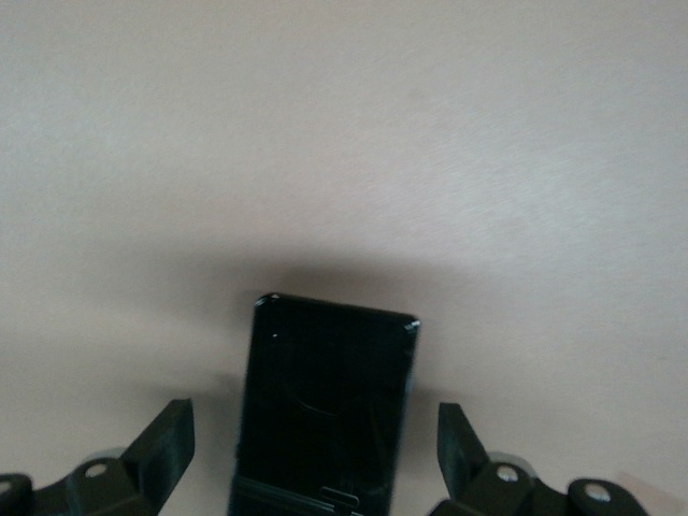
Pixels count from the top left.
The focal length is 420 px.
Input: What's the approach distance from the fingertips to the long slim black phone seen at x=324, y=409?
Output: 0.015 metres
